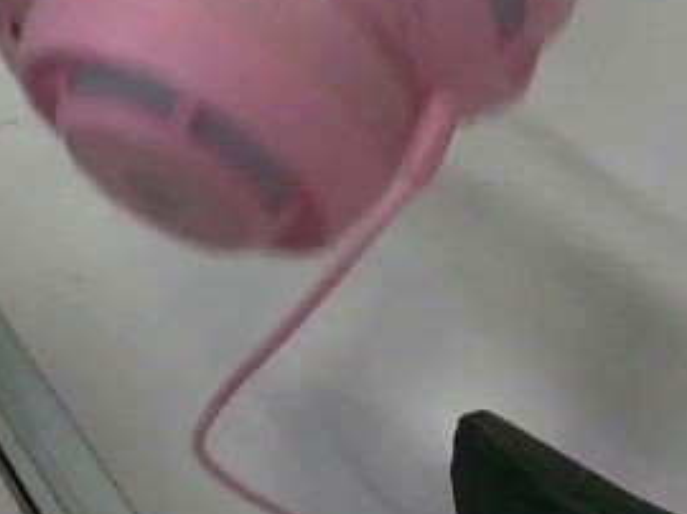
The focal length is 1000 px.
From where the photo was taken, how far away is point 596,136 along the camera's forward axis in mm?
483

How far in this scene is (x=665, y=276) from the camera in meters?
0.441

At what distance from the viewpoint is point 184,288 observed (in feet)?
1.647

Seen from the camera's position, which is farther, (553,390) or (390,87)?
(553,390)

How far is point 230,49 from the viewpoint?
226 mm

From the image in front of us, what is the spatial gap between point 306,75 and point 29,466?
1.043 ft

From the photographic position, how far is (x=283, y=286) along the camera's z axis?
48.7cm

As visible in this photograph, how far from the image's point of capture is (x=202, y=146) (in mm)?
233

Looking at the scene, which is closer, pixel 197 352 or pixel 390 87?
pixel 390 87

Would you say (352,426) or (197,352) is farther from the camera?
(197,352)

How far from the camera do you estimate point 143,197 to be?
25.7 cm

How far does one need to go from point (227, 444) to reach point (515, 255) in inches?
6.10

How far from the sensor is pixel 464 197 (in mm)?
485

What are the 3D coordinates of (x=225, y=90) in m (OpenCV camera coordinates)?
(-0.027, -0.038, 0.227)

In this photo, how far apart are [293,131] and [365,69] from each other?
23mm

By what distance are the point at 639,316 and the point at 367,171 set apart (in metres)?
0.226

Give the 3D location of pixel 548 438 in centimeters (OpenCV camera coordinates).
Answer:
(8.2, 7.4, 41.8)

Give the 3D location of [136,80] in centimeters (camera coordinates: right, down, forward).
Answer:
(-4.8, -4.1, 23.0)

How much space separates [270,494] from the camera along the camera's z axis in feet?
1.429

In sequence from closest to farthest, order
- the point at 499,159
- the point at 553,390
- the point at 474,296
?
the point at 553,390, the point at 474,296, the point at 499,159

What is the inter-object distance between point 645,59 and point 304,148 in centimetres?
31.0

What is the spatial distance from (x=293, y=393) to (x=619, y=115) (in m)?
0.197

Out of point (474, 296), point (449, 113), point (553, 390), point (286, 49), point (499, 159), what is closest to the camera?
point (286, 49)
